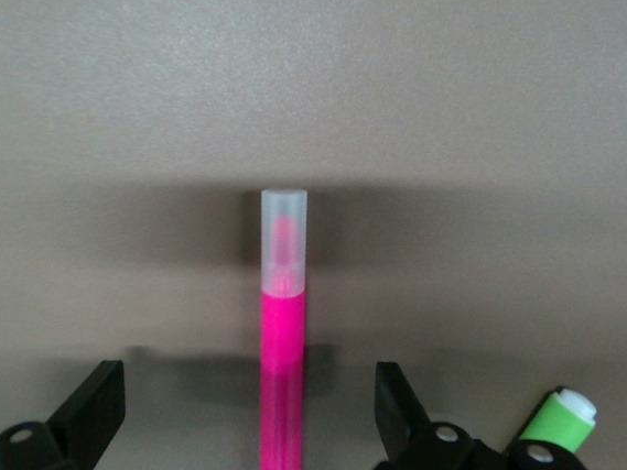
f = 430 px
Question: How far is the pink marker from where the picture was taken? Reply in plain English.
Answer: That's 5.7 inches.

